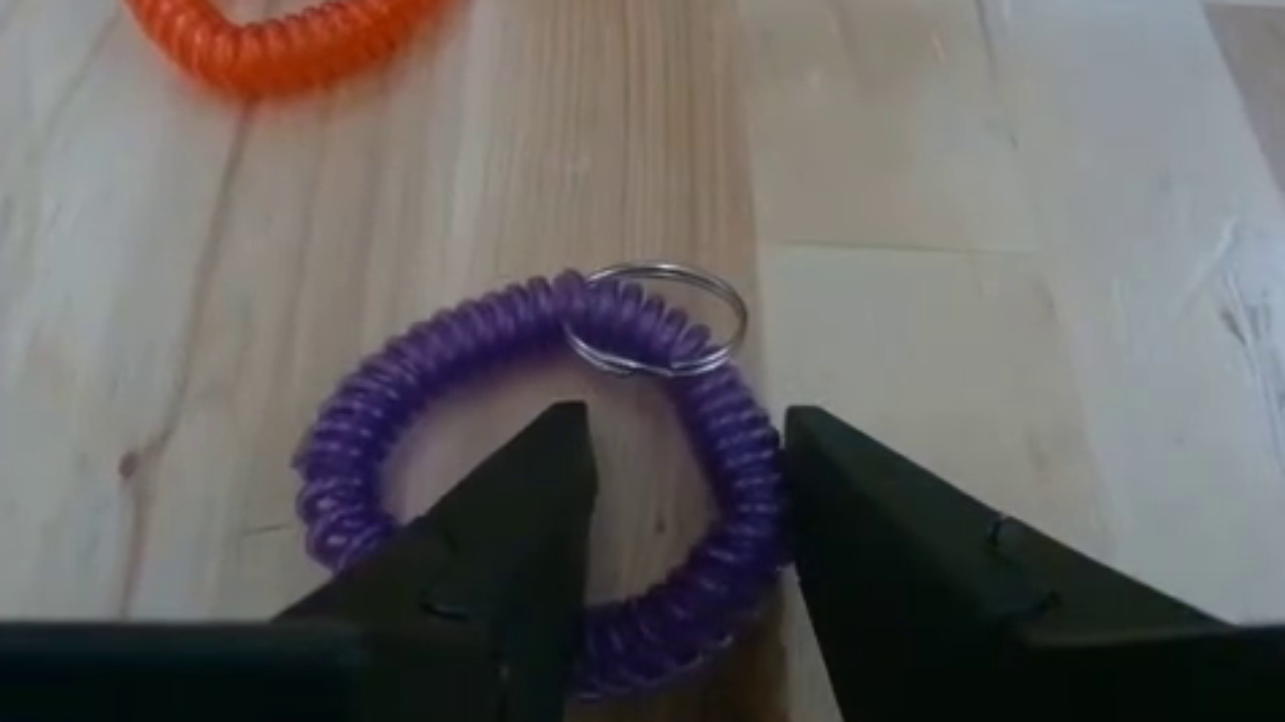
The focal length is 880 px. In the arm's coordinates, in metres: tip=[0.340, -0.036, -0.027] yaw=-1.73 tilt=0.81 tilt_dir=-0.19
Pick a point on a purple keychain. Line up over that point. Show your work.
Purple keychain: at (745, 477)
Where the gripper would land: (690, 449)
Gap right in the image ~ 0.003 m
Gap up in the image ~ -0.008 m
Image right, in the arm's axes = (cos(yaw), sin(yaw)) = (cos(-1.73), sin(-1.73)) = (-0.159, -0.987)
Image up, in the arm's axes = (-sin(yaw), cos(yaw)) = (0.987, -0.159)
Move = gap right * image right + gap up * image up = 0.003 * (-0.159, -0.987) + (-0.008) * (0.987, -0.159) = (-0.008, -0.002) m
Goal = tip + move = (0.340, -0.036) + (-0.008, -0.002) = (0.332, -0.038) m
Distance to move = sqrt((-0.008)**2 + (-0.002)**2) = 0.008 m
Lined up before moving (within 0.02 m)? 0.008 < 0.02, so yes
